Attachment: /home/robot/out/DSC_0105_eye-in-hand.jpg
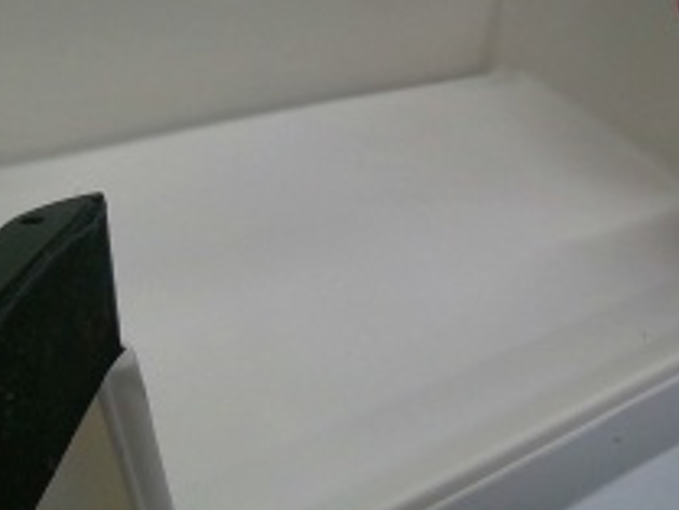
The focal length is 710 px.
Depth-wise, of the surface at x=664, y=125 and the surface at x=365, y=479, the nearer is the surface at x=365, y=479.
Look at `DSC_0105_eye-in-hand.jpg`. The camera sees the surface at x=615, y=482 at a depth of 19.3 centimetres.
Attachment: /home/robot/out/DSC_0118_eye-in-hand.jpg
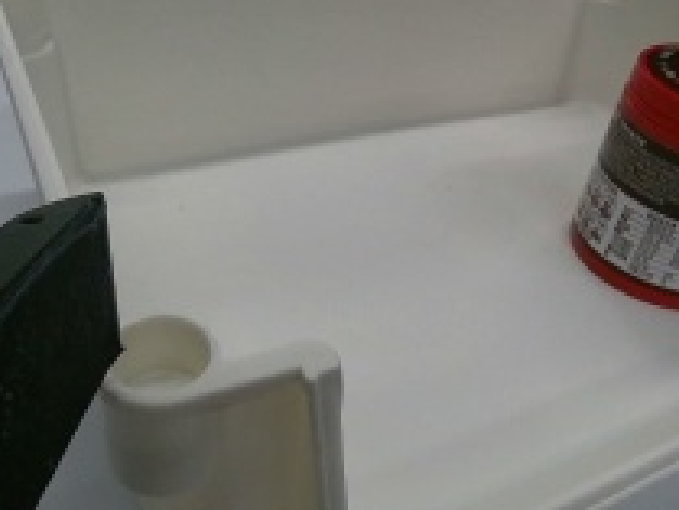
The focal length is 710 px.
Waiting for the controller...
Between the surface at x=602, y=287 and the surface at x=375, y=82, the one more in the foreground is the surface at x=602, y=287.
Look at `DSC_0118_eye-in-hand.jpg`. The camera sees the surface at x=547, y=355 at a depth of 23.0 centimetres.
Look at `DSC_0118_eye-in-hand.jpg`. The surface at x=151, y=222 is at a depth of 25.9 centimetres.
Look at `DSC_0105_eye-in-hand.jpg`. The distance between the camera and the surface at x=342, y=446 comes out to 19.1 centimetres.
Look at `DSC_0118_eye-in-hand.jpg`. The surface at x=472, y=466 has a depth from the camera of 19.6 centimetres.
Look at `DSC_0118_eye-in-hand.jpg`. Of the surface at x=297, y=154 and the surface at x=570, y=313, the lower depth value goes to the surface at x=570, y=313.
